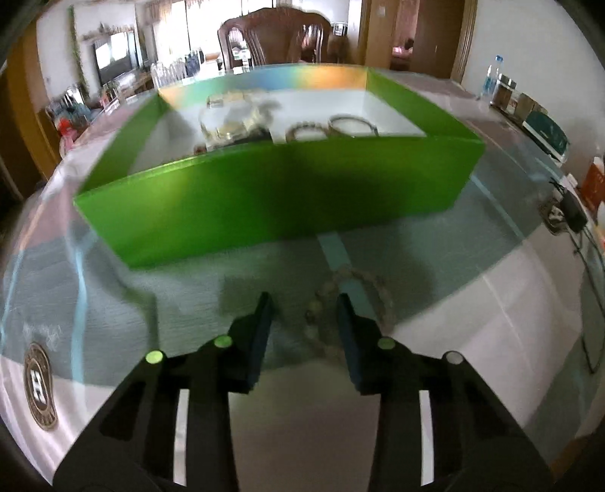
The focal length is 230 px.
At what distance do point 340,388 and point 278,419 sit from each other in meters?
0.036

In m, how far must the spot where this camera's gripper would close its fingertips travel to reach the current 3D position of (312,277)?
0.017

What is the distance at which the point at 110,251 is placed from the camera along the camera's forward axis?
0.469ft

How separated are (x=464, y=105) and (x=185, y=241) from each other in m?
0.684

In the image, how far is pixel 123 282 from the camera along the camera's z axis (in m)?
0.128

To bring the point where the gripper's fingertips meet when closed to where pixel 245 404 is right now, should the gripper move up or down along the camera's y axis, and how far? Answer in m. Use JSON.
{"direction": "down", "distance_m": 0.048}

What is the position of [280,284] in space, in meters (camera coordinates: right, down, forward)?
(-0.013, 0.026, 0.136)

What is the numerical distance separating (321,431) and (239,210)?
124 millimetres

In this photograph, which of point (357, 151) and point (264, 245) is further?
point (264, 245)

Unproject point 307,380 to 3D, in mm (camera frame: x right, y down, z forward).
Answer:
(2, 71, 103)

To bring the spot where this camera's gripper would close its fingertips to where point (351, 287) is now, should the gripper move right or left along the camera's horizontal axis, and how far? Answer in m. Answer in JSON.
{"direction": "right", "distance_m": 0.030}

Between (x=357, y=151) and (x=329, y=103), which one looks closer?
(x=357, y=151)

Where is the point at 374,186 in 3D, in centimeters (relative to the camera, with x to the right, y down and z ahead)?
(4.3, -3.3, 13.3)

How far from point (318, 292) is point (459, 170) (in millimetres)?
137

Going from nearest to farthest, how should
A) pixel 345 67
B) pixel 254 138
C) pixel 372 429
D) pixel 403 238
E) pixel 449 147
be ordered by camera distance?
pixel 372 429, pixel 449 147, pixel 403 238, pixel 254 138, pixel 345 67

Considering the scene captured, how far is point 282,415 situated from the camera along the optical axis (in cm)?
9.1

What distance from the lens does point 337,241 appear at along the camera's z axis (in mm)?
156

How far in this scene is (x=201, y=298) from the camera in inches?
5.02

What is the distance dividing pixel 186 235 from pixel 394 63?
398.5cm

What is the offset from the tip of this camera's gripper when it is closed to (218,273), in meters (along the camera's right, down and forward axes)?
(-0.053, -0.014, 0.008)

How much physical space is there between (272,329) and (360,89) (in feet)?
1.002

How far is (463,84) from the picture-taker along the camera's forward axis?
0.776m

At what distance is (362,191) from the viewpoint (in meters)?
0.135

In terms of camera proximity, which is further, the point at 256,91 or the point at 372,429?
the point at 256,91

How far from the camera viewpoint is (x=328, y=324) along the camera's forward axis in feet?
0.400

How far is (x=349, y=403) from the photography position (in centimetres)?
9.5

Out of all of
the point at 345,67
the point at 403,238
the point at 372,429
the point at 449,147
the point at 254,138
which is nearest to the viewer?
the point at 372,429
